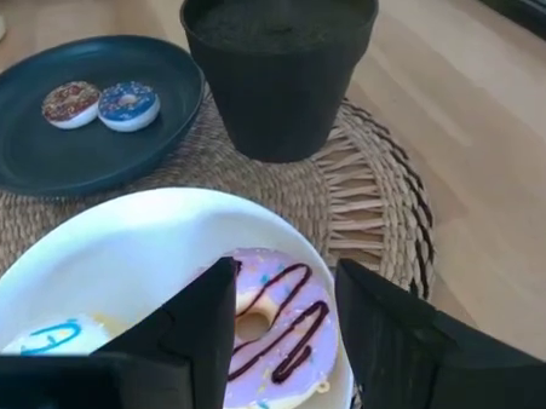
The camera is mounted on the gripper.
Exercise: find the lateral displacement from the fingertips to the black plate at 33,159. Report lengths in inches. Left 7.1 inches
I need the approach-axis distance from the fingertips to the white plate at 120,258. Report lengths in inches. 5.0 inches
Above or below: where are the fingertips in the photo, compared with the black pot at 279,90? Below
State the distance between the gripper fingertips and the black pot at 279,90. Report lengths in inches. 6.1 inches
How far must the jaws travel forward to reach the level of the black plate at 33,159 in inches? 8.0 inches
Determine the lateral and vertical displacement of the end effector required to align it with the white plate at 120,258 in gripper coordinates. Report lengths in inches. Left 3.7 inches; down 2.2 inches
